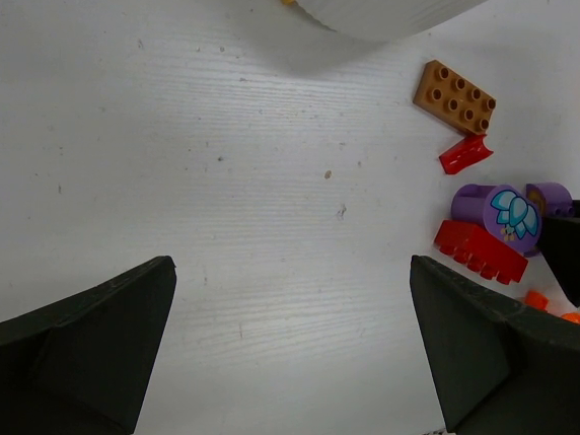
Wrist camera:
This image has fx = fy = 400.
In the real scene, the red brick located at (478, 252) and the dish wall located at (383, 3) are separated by 178mm, point to point.
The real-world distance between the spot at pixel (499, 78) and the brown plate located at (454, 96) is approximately 56mm.
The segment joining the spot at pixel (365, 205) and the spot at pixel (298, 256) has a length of 59mm.
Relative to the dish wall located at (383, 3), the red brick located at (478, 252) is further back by 91mm.
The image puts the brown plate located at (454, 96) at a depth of 279mm.
